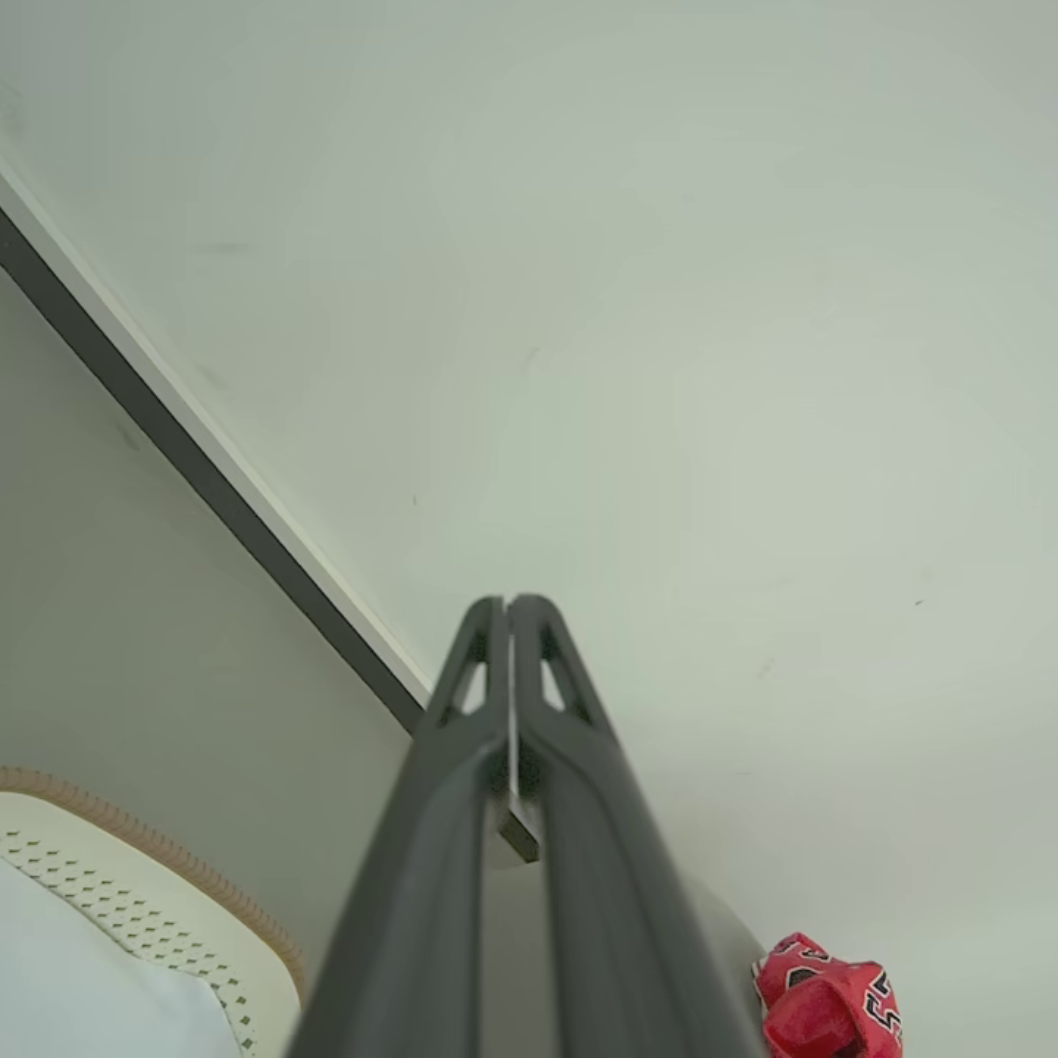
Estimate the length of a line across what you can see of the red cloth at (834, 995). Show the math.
True span ≈ 10.0 cm
Opposite edges: (761, 995), (894, 995)
Span in pixels = 894 - 761 = 133 px
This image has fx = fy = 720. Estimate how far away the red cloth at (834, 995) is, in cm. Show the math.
Distance = focal length * true span / span in pixels = 720 * 10.0 / 133 = 54.1 cm
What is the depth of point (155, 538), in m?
0.666
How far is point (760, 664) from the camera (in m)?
0.776
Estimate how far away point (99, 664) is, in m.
0.571
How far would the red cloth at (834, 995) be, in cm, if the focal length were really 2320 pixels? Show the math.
Distance = focal length * true span / span in pixels = 2320 * 10.0 / 133 = 174.4 cm
